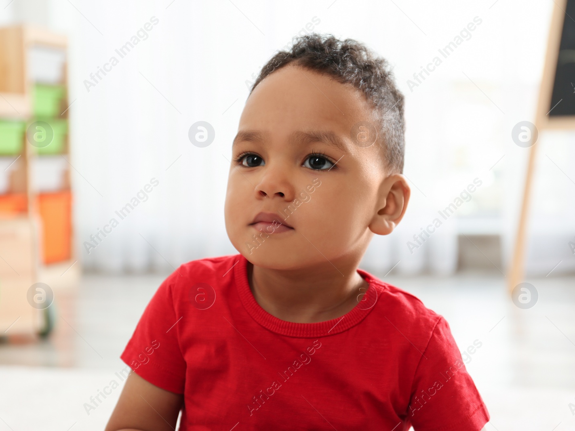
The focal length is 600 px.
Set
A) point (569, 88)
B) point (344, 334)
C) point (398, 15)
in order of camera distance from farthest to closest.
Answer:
point (398, 15)
point (569, 88)
point (344, 334)

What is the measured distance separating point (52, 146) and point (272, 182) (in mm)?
2357

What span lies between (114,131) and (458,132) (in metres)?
1.69

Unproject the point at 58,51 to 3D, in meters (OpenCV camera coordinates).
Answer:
(-1.04, -0.75, 2.71)

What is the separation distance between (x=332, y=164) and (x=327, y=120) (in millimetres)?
52

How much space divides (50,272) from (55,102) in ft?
2.57

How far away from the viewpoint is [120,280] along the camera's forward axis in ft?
9.14

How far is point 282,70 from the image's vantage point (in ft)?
2.46

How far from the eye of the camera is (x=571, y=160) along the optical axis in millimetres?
2700

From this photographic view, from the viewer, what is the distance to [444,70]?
2.67 meters

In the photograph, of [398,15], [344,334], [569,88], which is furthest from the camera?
[398,15]

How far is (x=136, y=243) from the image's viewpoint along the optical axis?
297 cm

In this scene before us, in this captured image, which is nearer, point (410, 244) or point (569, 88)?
point (569, 88)

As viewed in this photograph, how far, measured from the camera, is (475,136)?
2.84 m

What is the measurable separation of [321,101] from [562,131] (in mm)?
1869

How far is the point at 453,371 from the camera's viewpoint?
2.34 ft

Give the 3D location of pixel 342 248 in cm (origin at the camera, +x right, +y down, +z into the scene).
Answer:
(7, 4, 72)

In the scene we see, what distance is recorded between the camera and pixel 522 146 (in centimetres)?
263

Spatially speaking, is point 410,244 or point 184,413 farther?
point 410,244

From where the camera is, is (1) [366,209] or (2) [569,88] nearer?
(1) [366,209]

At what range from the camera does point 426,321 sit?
740 mm

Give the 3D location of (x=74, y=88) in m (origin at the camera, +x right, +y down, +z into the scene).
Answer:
(-1.07, -0.64, 2.99)

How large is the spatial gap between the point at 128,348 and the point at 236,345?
163 millimetres
